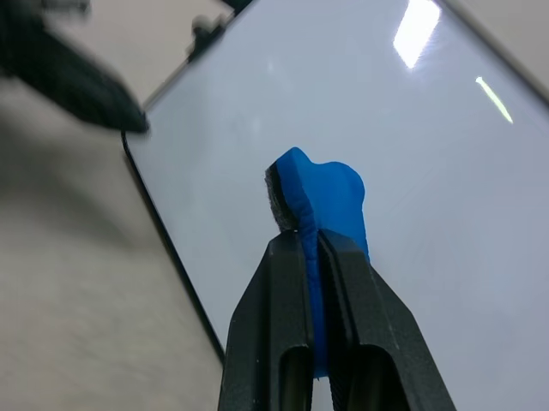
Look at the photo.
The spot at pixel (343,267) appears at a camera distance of 0.07 m.
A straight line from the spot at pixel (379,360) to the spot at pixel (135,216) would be 0.20 m long.
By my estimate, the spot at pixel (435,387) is 0.06 m from the camera.
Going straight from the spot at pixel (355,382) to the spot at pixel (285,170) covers 0.07 m.
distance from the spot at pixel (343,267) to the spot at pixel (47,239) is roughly 0.18 m
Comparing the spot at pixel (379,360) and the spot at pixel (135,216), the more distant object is the spot at pixel (135,216).
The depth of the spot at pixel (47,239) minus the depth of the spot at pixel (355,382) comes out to 0.12 m.
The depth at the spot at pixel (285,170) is 0.11 m.
